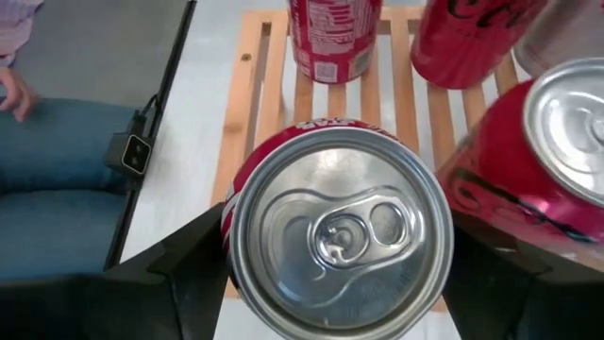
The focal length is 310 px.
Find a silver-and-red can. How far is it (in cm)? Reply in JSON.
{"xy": [338, 227], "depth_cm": 8.1}
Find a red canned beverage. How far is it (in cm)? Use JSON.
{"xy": [332, 24], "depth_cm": 18.9}
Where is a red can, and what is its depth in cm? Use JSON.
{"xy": [470, 28], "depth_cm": 18.4}
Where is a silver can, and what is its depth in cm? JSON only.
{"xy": [562, 38], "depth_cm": 20.2}
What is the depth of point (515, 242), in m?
0.078
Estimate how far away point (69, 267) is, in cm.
44.0
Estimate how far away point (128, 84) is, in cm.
133.7
